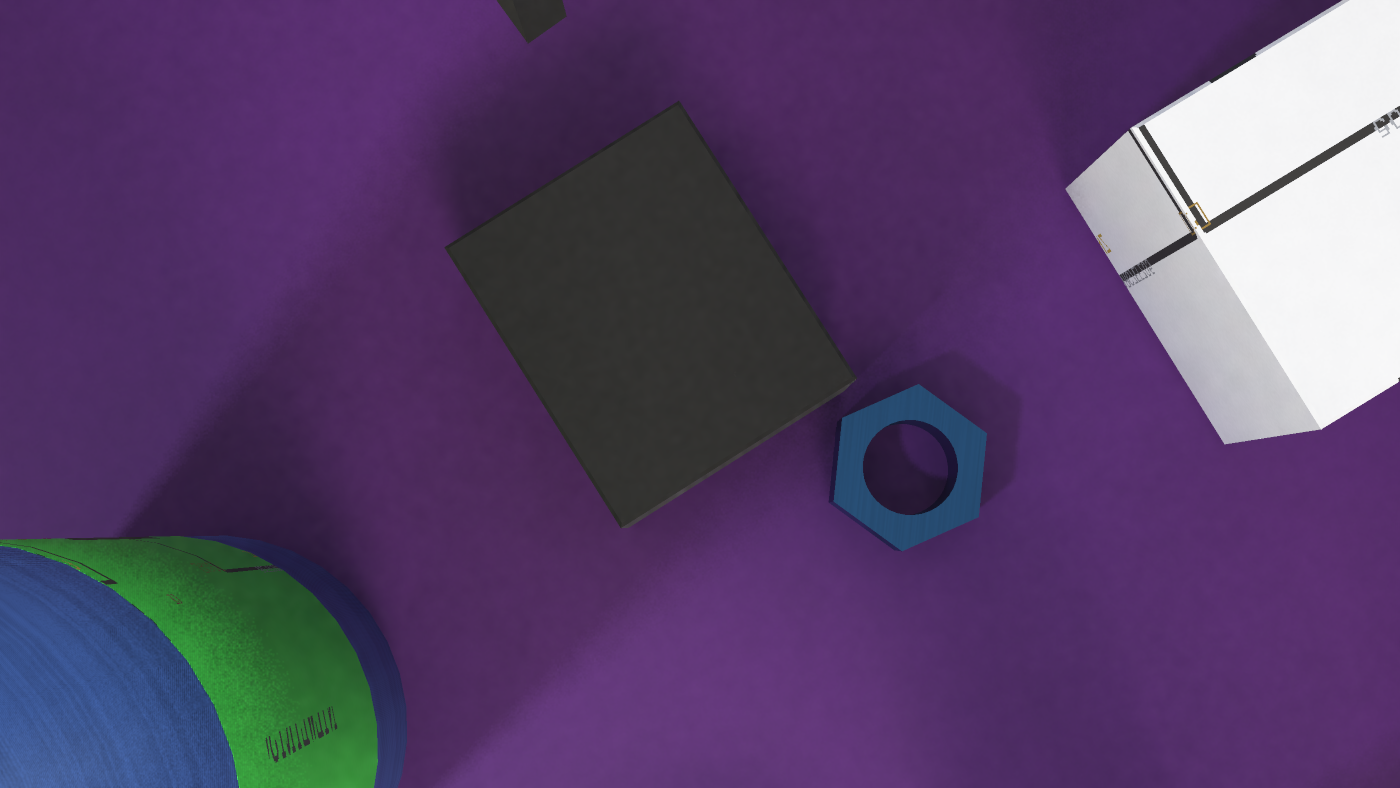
The estimated distance from the box at pixel [651, 315] to the spot at [368, 645] is 9.4 centimeters.
The distance from the nut at pixel [956, 448] to the spot at [305, 726] is 16.1 centimeters.
In the real scene, the spot at [1207, 243] and the spot at [485, 388] are separated by 16.5 centimeters, point to point.
The distance from the camera to the box at pixel [651, 315] is 39.8 centimeters.
Going straight from the spot at [419, 555] to the spot at [559, 143] covers 10.0 centimeters.
Given the spot at [559, 143] and the spot at [305, 726], the farther one from the lens is the spot at [559, 143].
The z-distance from the camera to the nut at pixel [956, 448] is 42.1 centimeters.
